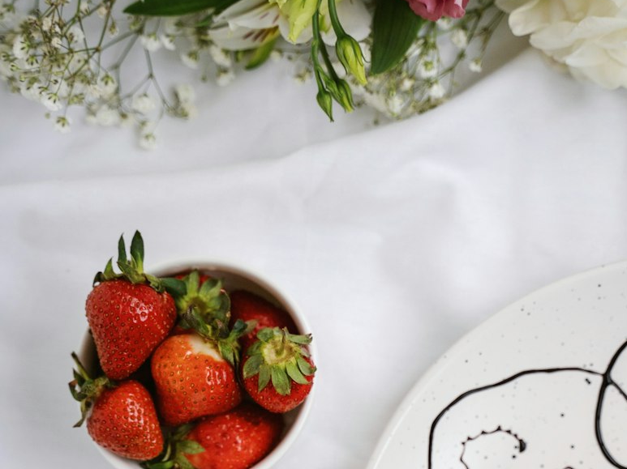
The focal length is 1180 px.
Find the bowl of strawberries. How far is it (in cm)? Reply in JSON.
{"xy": [191, 373], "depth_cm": 39.4}
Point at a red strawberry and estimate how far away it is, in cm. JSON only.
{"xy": [128, 313], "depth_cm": 39.1}
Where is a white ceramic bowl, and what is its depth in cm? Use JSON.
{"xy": [289, 419], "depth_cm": 42.8}
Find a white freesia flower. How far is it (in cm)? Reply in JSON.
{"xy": [592, 12], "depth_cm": 42.6}
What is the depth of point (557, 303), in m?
0.438
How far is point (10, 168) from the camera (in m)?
0.473
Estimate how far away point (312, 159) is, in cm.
46.3
